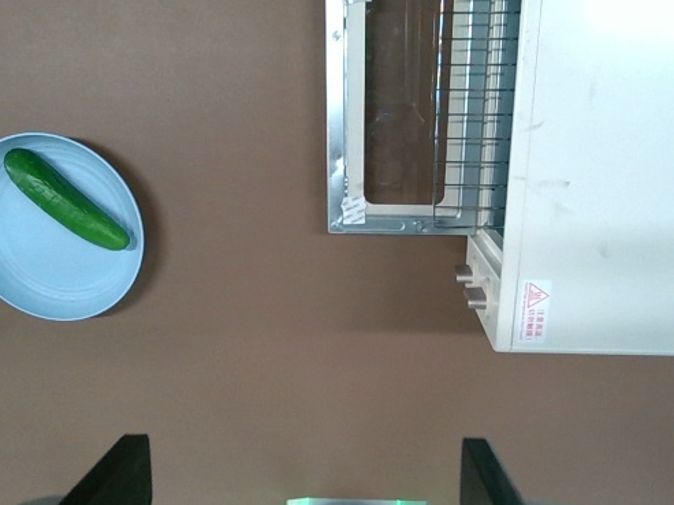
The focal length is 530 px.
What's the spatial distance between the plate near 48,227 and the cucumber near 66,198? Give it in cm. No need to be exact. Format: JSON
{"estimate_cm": 7}
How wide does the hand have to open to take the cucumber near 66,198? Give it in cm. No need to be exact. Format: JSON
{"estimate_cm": 4}
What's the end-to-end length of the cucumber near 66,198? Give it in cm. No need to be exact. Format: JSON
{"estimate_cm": 16}
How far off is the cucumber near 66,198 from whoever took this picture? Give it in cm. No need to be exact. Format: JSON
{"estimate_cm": 59}
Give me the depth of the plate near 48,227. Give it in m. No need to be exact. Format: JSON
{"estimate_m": 0.63}
